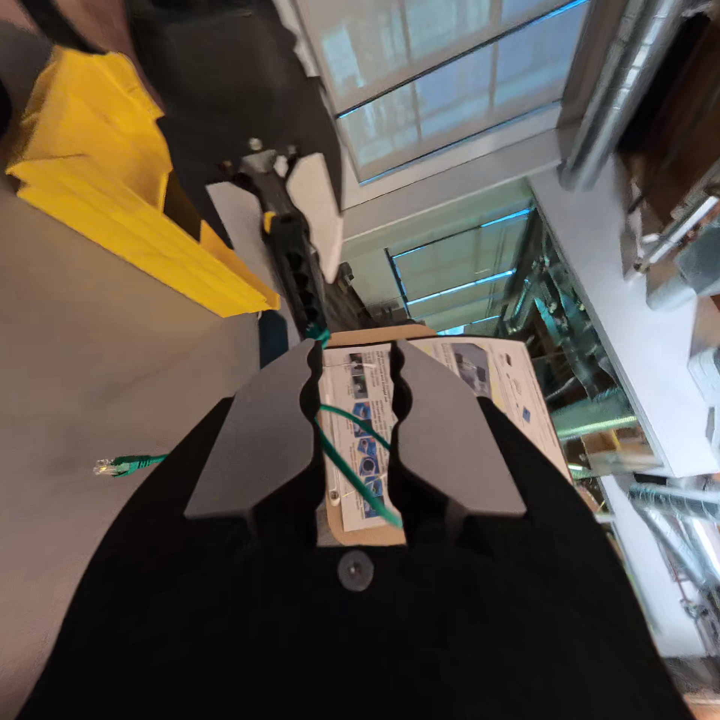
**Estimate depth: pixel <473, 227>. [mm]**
4315 mm

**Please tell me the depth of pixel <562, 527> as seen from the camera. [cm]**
6.0 cm

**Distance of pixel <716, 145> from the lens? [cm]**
230.0 cm

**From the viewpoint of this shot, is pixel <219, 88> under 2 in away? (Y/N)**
N

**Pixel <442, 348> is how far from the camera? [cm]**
54.4 cm

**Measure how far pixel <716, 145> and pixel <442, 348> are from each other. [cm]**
350.5 cm

